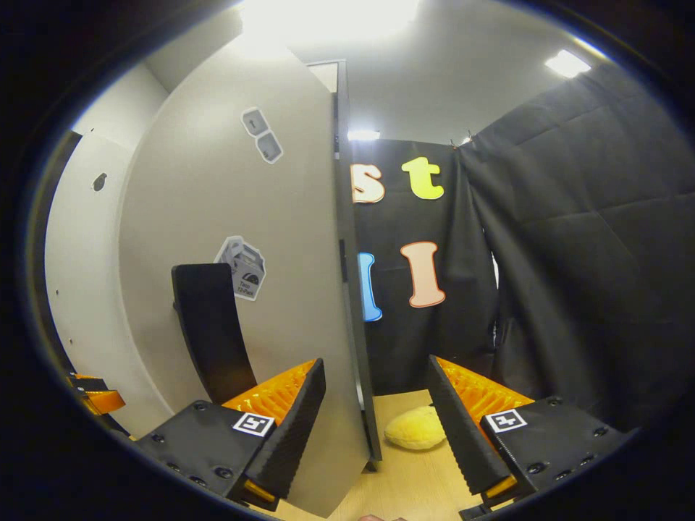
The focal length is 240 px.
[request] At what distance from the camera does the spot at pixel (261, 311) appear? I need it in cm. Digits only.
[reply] 26.1
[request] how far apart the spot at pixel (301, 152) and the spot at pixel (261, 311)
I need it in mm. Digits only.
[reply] 237
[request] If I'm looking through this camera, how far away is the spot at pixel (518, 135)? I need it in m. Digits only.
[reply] 0.591
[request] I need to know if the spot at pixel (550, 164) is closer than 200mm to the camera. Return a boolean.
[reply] False
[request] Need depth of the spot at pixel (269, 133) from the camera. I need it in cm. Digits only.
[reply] 26.9
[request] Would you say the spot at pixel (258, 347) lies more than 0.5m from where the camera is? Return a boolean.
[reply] False
